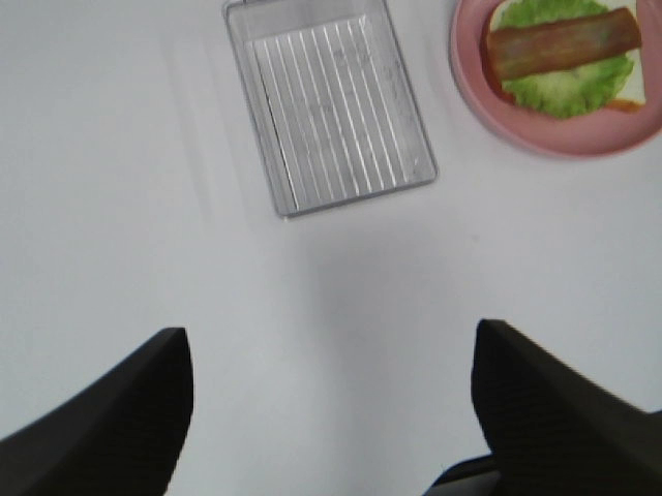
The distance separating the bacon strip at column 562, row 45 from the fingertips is 16 inches.
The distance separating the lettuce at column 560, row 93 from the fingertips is 16 inches.
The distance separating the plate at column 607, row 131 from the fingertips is 17 inches.
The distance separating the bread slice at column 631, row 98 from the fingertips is 17 inches.
